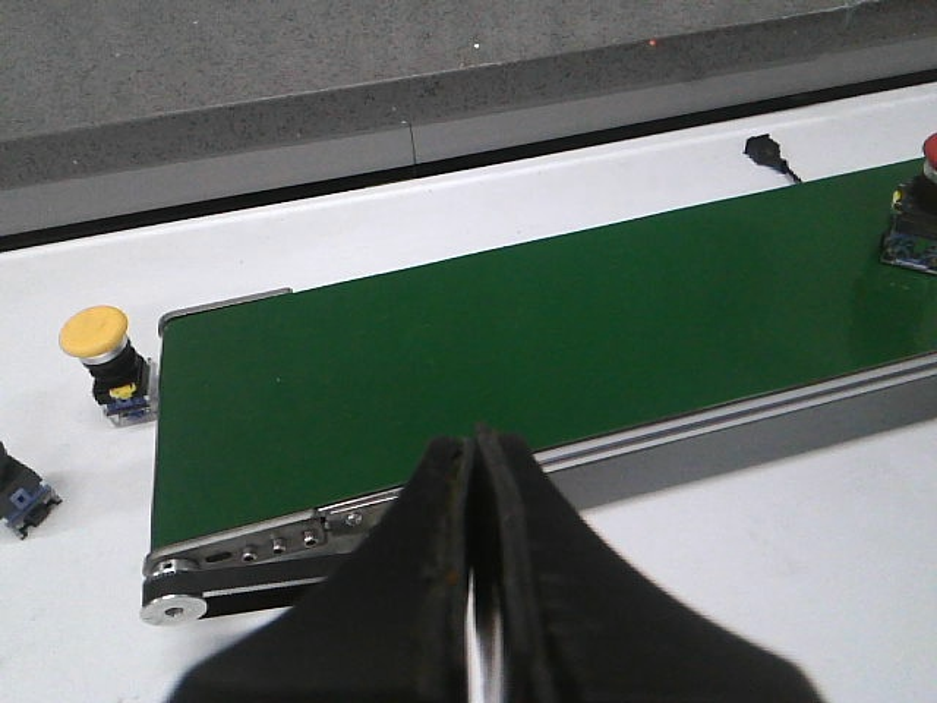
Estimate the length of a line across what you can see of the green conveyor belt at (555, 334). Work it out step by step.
Real span ≈ 41.9 cm
Edge pixels: (159, 435), (876, 254)
Apparent span = sqrt((876 - 159)^2 + (435 - 254)^2) = 739 px
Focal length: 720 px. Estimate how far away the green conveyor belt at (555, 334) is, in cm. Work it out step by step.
Distance = focal length * real span / apparent span = 720 * 41.9 / 739 = 40.8 cm
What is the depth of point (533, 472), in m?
0.098
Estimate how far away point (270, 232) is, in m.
0.587
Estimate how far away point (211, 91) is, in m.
0.553
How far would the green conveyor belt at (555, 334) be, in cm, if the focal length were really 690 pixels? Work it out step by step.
Distance = focal length * real span / apparent span = 690 * 41.9 / 739 = 39.1 cm
